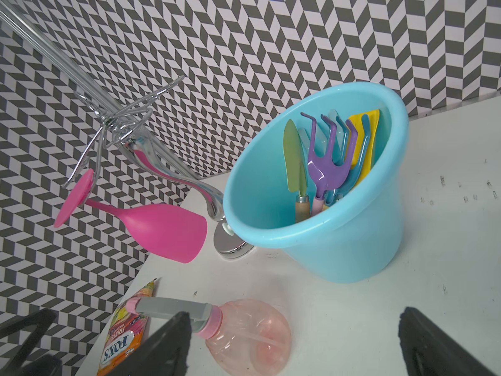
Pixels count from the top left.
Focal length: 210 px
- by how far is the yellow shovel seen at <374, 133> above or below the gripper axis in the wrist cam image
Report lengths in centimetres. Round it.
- That's 4 cm up, gripper frame.
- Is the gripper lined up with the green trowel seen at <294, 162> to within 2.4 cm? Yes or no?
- yes
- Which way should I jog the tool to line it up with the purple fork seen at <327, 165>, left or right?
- Right, I think.
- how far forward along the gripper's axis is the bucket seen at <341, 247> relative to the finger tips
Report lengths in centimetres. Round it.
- Looks like 10 cm.
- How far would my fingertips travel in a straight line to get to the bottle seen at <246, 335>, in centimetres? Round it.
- The fingertips are 20 cm from the bottle seen at <246, 335>.
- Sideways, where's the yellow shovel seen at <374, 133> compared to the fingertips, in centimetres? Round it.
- For the yellow shovel seen at <374, 133>: 9 cm to the right.
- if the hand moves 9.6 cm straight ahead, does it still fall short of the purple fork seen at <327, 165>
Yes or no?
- yes
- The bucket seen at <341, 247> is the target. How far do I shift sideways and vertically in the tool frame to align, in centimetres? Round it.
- To center the bucket seen at <341, 247> on the tool axis, the gripper moves 5 cm to the right and 5 cm down.
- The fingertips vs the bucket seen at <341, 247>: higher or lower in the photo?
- The fingertips are lower in the photo.
